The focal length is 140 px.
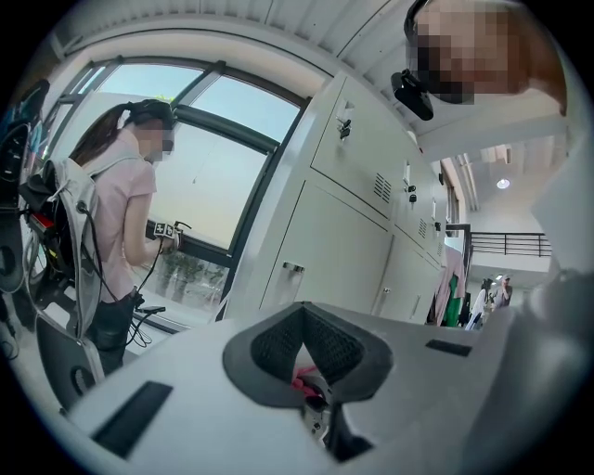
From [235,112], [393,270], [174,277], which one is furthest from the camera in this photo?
[174,277]

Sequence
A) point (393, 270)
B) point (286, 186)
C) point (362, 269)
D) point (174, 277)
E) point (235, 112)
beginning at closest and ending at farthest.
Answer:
1. point (286, 186)
2. point (362, 269)
3. point (393, 270)
4. point (235, 112)
5. point (174, 277)

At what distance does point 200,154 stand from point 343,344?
1.131 meters

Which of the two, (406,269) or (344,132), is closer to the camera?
(344,132)

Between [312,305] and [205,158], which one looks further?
[205,158]

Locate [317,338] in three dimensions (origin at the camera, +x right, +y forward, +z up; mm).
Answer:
(13, 84, -71)

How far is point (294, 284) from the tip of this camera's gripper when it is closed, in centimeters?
13.2

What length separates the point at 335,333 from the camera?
0.232ft

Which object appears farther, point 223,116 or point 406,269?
point 223,116

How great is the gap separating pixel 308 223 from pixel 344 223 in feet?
0.274

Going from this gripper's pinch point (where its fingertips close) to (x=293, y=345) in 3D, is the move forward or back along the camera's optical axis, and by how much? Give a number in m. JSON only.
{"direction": "back", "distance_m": 0.021}

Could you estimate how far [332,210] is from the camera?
0.267 meters

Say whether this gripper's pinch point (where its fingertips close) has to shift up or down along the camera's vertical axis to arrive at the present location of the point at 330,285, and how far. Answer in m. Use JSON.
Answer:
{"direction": "down", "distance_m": 0.046}

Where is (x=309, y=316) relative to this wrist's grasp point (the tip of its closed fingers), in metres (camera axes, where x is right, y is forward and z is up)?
(0.000, -0.016, -0.006)

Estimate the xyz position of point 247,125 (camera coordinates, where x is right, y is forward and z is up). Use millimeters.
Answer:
(-382, 855, 819)

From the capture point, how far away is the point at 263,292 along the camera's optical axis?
0.708ft

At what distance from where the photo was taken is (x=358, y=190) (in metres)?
0.295

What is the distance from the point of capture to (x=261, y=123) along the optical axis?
89.9cm

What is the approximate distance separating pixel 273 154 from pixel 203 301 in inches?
54.40

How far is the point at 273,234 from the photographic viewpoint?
222mm

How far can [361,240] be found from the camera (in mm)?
298

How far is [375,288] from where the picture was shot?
0.324 metres

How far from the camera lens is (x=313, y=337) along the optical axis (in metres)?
0.089

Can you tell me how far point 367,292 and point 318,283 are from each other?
149 mm

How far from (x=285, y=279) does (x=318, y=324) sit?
0.152 metres

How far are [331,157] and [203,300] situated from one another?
1.450 m

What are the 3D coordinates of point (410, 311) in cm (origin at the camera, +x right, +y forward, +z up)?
(44.5, 43.1, -30.3)
